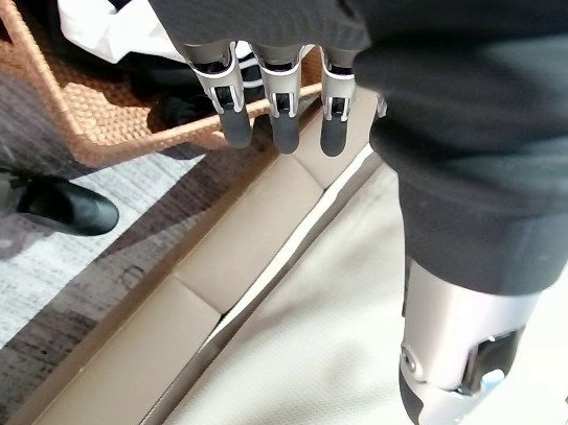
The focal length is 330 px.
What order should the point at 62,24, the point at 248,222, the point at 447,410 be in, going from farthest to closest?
1. the point at 248,222
2. the point at 62,24
3. the point at 447,410

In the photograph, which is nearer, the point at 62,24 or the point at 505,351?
the point at 505,351

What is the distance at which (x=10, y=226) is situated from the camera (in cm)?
49.1

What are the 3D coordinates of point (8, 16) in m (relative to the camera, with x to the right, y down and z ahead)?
(-0.228, -0.164, 0.291)

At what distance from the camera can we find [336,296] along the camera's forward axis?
1.172 feet

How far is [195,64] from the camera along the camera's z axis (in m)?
0.133

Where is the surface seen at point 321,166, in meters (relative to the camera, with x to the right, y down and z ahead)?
(0.056, -0.066, 0.471)

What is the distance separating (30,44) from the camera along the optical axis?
0.296 m

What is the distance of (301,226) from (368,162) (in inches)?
5.97

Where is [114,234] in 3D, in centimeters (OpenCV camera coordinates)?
(-27.2, 3.6, 55.6)

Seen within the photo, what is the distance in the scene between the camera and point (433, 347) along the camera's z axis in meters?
0.073

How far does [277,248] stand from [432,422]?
13.46 inches

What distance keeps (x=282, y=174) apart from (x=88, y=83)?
0.813 ft

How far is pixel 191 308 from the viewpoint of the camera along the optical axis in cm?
37.8

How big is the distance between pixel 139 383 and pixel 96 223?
28.6cm

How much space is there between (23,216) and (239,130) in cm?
47.7

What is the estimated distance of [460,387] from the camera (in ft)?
0.238

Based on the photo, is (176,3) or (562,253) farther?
(176,3)

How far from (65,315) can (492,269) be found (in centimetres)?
61.0

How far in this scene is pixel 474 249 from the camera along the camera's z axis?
0.058 meters

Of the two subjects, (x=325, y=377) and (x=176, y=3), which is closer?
(x=176, y=3)

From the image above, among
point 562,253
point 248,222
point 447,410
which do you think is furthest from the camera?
point 248,222

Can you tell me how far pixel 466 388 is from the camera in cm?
7.2
